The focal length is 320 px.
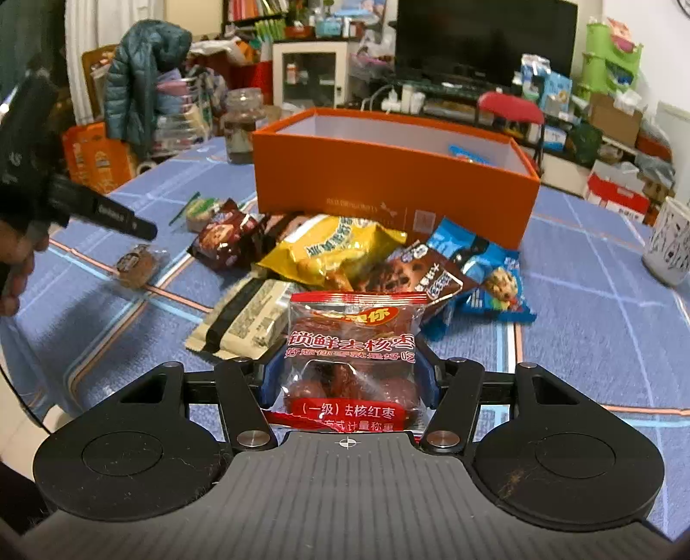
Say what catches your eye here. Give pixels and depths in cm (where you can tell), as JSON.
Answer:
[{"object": "yellow bag", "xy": [331, 252], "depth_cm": 26.0}, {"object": "blue packet", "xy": [468, 154]}, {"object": "white patterned cup", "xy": [669, 241]}, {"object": "glass jar", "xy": [244, 124]}, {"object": "open orange box", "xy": [388, 189], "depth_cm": 29.7}, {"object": "small round cake", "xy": [138, 262], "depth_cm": 26.0}]

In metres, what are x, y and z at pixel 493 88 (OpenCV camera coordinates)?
(0.769, -0.995, 1.436)

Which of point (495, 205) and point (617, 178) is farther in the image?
point (617, 178)

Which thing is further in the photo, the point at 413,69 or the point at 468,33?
the point at 413,69

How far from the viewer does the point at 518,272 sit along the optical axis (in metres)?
0.271

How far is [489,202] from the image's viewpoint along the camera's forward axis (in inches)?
10.76

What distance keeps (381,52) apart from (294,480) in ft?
6.401

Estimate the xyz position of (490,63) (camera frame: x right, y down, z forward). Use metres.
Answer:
(0.767, -1.147, 1.393)

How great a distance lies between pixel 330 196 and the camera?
0.320m

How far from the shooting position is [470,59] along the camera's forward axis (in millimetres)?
1431

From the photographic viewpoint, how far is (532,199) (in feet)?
0.845

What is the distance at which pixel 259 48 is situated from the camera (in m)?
1.561

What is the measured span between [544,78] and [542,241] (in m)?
1.459

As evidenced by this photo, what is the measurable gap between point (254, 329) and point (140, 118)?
4.938 feet

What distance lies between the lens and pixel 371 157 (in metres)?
0.282

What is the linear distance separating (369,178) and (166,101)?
1421 mm

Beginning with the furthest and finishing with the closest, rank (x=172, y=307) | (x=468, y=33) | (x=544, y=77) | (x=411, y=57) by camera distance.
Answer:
(x=411, y=57) > (x=468, y=33) > (x=544, y=77) > (x=172, y=307)

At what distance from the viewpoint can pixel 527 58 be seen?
4.083 ft
